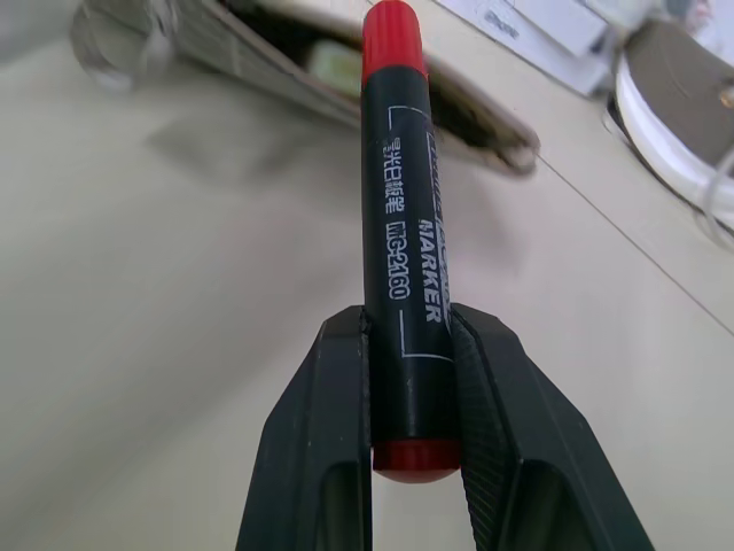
Could you estimate how far the spot at 377,153 is from the camera? Round it. Answer: 0.10 m
farther from camera: the spot at 662,270 or the spot at 512,383? Answer: the spot at 662,270
The red marker at 401,218 — depth? Round it. Answer: 0.09 m
